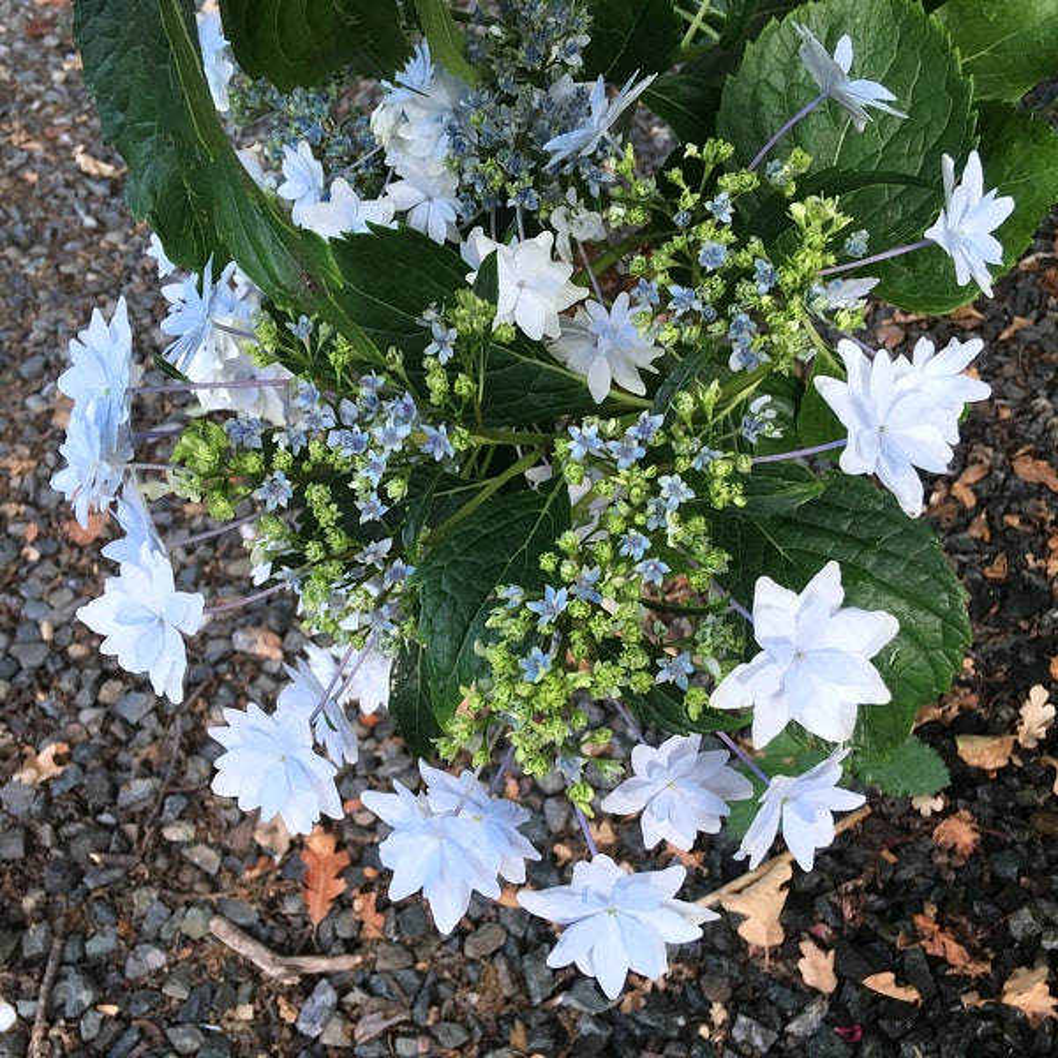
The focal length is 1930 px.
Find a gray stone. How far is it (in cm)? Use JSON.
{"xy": [318, 1009], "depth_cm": 69.7}
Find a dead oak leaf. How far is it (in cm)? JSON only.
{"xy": [321, 873], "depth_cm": 73.2}
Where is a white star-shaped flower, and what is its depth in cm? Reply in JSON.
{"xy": [618, 921], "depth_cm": 46.5}
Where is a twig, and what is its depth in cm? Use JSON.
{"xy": [774, 863], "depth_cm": 70.6}
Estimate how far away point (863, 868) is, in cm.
69.5
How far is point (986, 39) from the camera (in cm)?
52.4
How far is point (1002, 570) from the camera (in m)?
0.762
